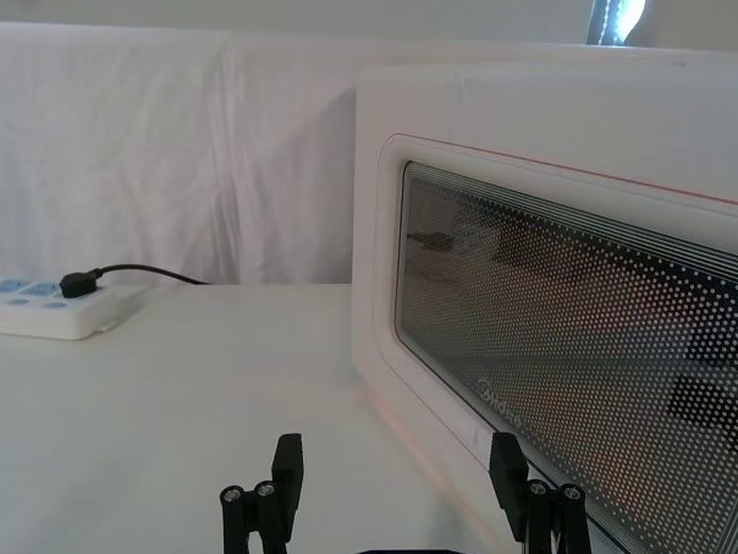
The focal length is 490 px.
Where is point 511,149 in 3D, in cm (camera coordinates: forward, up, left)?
(22.7, 5.9, -6.7)

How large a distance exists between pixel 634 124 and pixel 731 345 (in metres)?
0.082

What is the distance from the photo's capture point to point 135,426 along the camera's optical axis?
355 mm

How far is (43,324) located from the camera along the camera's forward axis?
465mm

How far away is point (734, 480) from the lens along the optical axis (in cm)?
15.9

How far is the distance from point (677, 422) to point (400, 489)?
18.0cm

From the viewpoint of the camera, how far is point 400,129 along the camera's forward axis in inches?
12.03

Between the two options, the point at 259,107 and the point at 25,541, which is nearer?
the point at 25,541

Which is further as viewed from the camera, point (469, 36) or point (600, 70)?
point (469, 36)

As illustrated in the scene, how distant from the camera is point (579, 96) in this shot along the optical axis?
0.625 feet

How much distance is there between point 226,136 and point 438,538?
1.722ft

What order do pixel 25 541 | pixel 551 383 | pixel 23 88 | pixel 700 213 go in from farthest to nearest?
pixel 23 88 → pixel 25 541 → pixel 551 383 → pixel 700 213

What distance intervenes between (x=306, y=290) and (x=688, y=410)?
1.571 ft

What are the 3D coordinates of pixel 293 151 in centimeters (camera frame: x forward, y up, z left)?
(63.3, 16.4, 9.8)

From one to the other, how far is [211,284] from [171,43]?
0.304 metres

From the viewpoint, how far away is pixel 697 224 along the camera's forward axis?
0.159m

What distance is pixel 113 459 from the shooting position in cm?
32.2

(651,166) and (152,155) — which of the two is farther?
(152,155)

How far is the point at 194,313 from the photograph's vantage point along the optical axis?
21.08 inches

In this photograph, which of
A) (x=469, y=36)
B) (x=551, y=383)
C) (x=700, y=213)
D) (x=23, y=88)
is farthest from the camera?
(x=469, y=36)

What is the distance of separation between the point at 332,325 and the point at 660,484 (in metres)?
0.368

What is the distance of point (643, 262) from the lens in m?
0.180

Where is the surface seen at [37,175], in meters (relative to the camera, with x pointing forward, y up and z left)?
(0.604, 0.127, 0.416)
